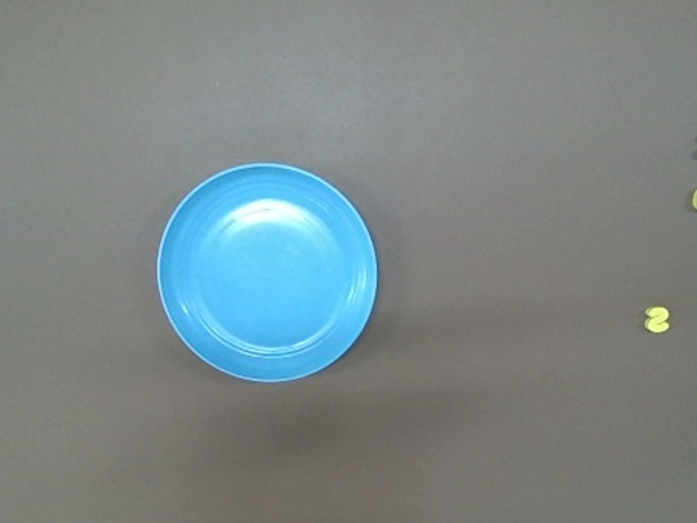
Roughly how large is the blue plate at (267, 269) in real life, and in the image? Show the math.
Actual size ~ 19.6 cm
Edges: (157, 272), (375, 272)
Size in pixels = 375 - 157 = 218 px
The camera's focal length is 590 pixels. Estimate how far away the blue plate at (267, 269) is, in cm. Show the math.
Depth = focal length * actual size / size in pixels = 590 * 19.6 / 218 = 53.0 cm
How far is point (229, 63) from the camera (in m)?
0.516
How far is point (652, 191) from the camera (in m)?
0.544
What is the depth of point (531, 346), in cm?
57.3
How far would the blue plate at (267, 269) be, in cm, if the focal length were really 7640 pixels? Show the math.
Depth = focal length * actual size / size in pixels = 7640 * 19.6 / 218 = 686.9 cm
